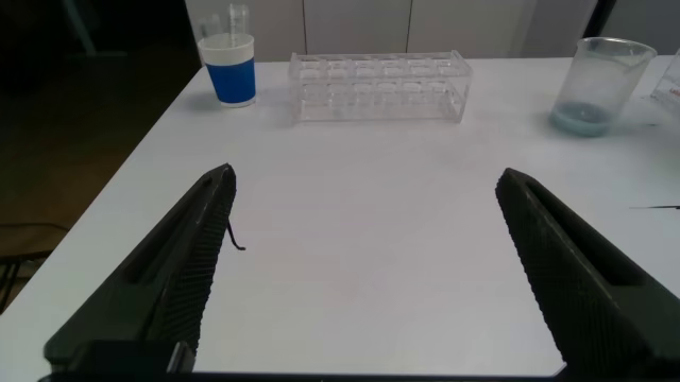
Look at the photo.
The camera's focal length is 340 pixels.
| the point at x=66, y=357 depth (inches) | 2.3 |
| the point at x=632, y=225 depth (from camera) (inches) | 12.9 |
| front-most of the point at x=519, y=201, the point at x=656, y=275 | point at x=519, y=201 |
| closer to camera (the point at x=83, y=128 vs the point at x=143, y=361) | point at x=143, y=361 |
